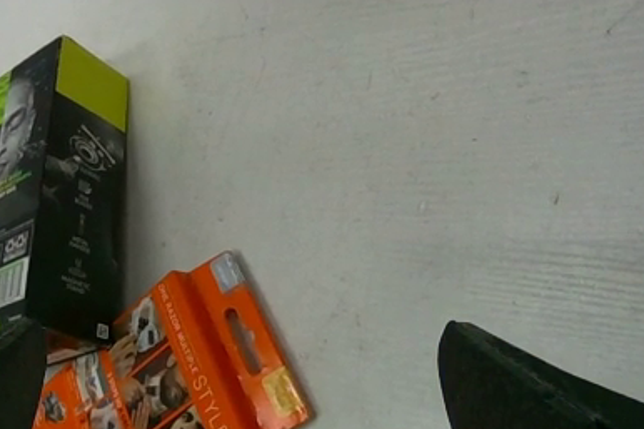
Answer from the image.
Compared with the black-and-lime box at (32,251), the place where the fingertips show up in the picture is lower.
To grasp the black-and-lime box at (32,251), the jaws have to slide left.
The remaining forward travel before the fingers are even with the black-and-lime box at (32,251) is 12.3 centimetres.
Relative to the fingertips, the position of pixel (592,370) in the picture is lower.
